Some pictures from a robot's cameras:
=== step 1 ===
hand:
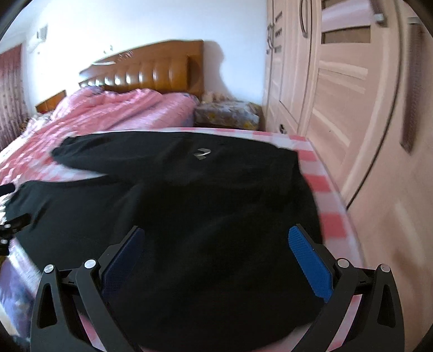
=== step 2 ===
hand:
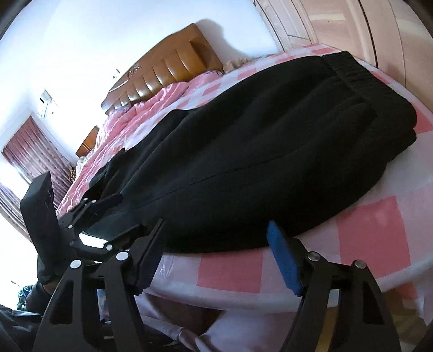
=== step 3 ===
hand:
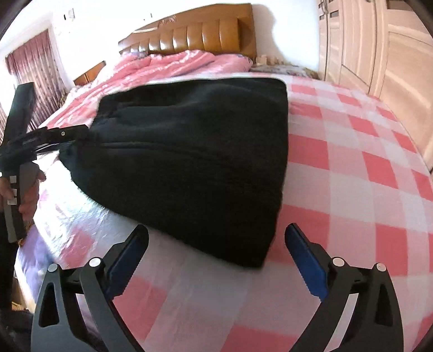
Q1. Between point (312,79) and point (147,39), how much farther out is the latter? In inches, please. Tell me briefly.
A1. By about 40.2 inches.

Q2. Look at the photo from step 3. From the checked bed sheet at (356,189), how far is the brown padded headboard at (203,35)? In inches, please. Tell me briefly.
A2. Close to 67.5 inches.

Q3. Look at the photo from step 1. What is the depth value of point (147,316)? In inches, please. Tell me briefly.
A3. 5.1 inches.

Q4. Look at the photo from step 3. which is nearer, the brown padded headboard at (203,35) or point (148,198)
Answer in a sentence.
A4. Point (148,198) is closer.

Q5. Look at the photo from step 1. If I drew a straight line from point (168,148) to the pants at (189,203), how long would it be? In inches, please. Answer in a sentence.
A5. It comes to 7.3 inches.

